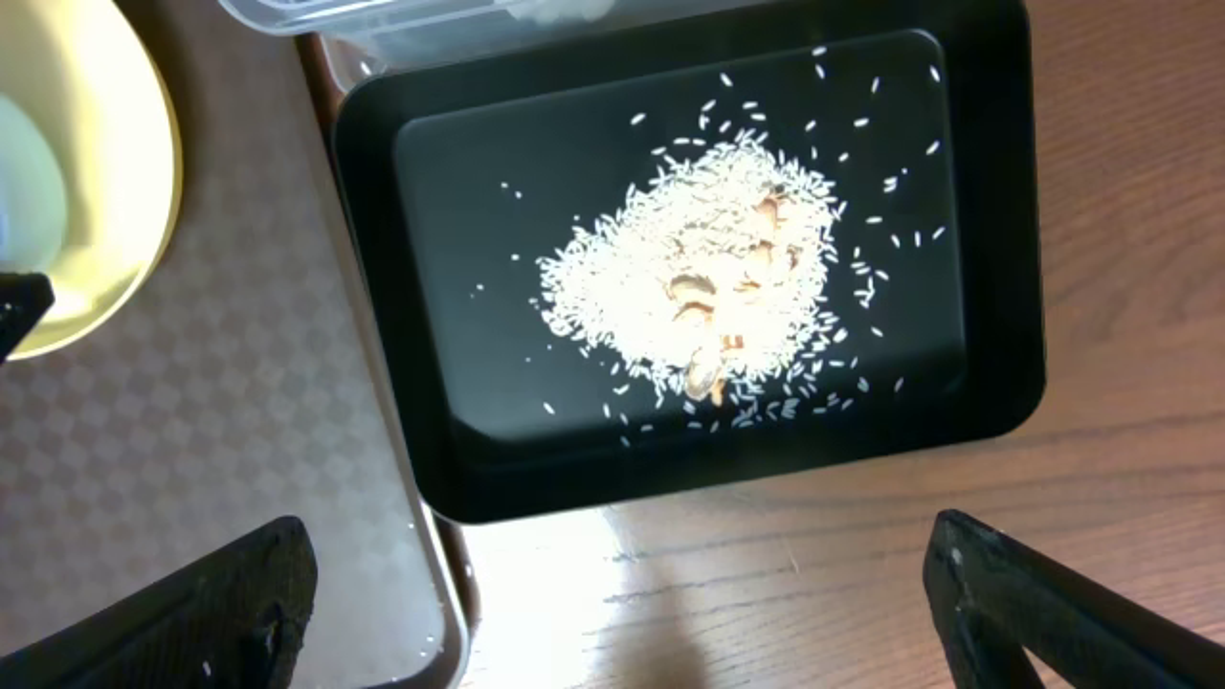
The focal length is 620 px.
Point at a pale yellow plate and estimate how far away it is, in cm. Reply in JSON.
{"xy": [79, 73], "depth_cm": 26.6}
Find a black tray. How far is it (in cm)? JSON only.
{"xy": [452, 131], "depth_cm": 27.7}
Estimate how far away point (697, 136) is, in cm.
27.9
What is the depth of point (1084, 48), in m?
0.28
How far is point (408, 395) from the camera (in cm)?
27.7
